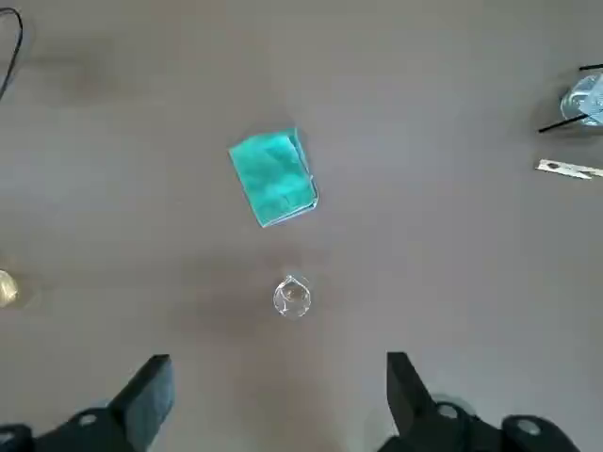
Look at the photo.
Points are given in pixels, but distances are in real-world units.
Q: Any idea how far pixel (381,110) is from pixel (439,242)?
A: The real-world distance between pixel (381,110) and pixel (439,242) is approximately 24.7 centimetres.
Q: i need the depth for pixel (439,242)
A: Judging by eye, pixel (439,242) is 63.1 centimetres from the camera.
Q: How far away does pixel (259,88) sit from the point where this was shot?
A: The photo places pixel (259,88) at a depth of 61.7 centimetres.
